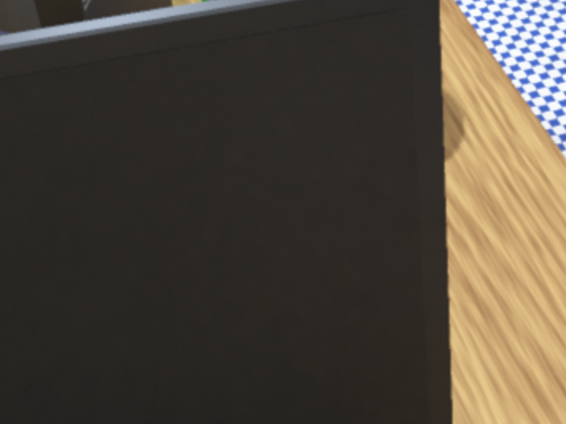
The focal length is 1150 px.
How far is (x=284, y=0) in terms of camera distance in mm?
313

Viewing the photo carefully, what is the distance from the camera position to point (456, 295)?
1.681ft

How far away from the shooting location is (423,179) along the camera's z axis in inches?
13.91

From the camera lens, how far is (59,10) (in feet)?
1.704

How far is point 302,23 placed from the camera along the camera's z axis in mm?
317

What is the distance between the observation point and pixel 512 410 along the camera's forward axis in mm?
470

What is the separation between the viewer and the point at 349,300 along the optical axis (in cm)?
37.3

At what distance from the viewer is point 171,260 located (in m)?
0.351

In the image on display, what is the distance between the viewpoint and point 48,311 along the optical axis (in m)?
0.353
